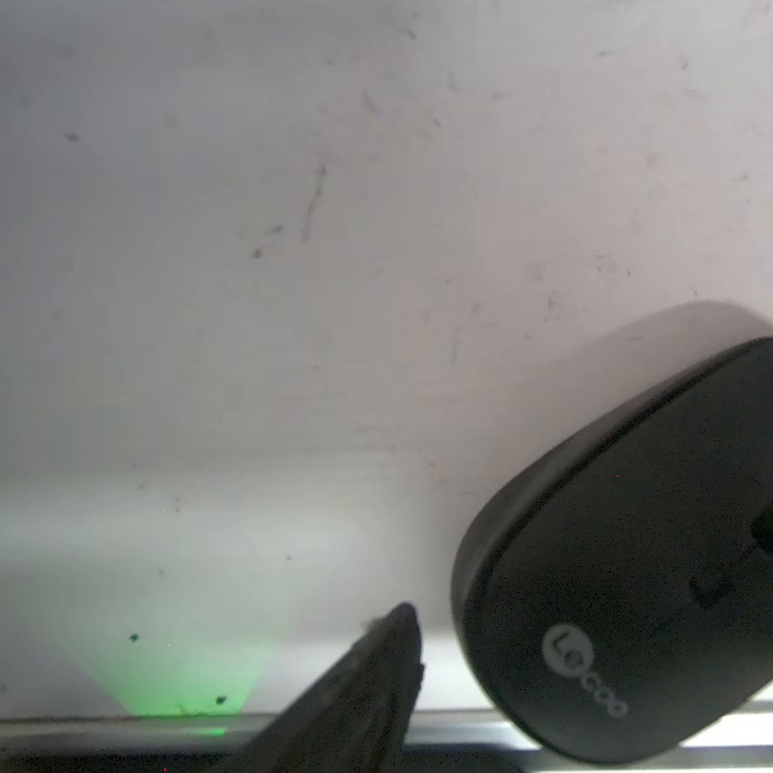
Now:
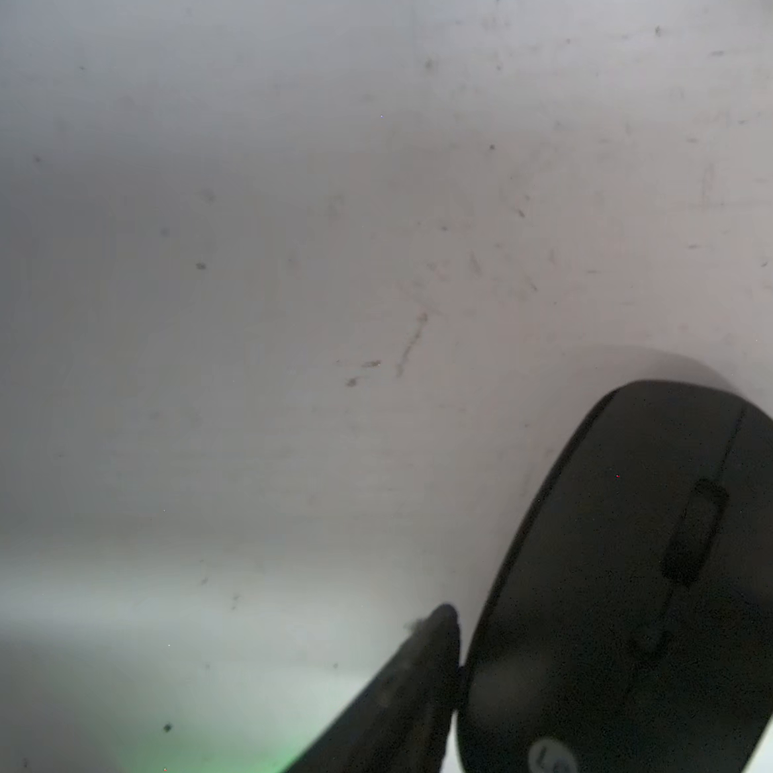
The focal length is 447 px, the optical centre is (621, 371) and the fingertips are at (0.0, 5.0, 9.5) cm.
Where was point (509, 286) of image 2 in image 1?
[408, 122]
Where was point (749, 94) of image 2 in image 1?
out of view
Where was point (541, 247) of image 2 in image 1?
[440, 75]
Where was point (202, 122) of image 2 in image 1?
out of view
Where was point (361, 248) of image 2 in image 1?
[242, 96]
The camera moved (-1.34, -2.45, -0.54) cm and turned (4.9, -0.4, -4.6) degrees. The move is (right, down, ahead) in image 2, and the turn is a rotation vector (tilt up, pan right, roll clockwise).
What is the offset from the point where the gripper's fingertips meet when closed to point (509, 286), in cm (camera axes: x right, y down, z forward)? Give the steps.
Same point in image 1: (408, 122)
Lens distortion: small
With the camera's turn undone = (408, 122) rotated by (-4.9, 0.4, 4.6) degrees = (439, 155)
Parallax in y = 155 − 286 = -131 px
Pixels from centre = 155 − 371 = -216 px
Depth = (focal length × move down − pixels from centre × move ahead) ÷ parallax = (447 × (-2.45) − (-216) × (-0.54)) ÷ (-131) = (-1095.15 − 116.64) ÷ (-131) = -1211.79 ÷ (-131) = 9.3 cm
Right of the camera ≈ -2.3 cm
Down from the camera ≈ -1.6 cm
Offset = (right, down, depth) − fingertips = (-2.3, -1.6, 9.3) − (0.0, 5.0, 9.5) = (-2.3, -6.6, -0.2) cm
Between the fingers? no
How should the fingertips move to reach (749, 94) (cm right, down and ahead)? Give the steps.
Same point in image 1: out of view, so can't triangulate
Estimated depth ≈ 9.0 cm
Right of the camera ≈ 2.6 cm
Down from the camera ≈ -5.2 cm
Offset = (right, down, depth) − fingertips = (2.6, -5.2, 9.0) − (0.0, 5.0, 9.5) = (2.6, -10.2, -0.5) cm
Between the fingers? no
